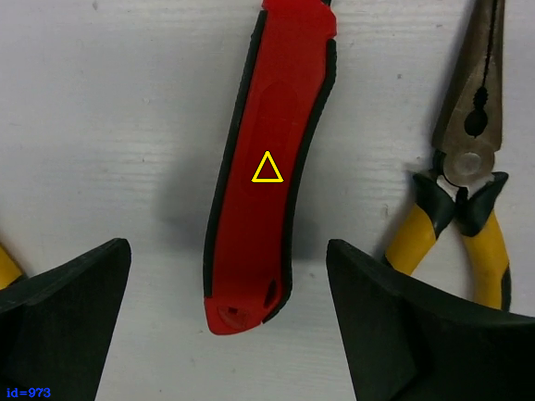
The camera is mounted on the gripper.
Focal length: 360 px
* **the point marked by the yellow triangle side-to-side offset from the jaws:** 1.5 centimetres right.
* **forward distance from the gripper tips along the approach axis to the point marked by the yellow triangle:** 1.5 centimetres.
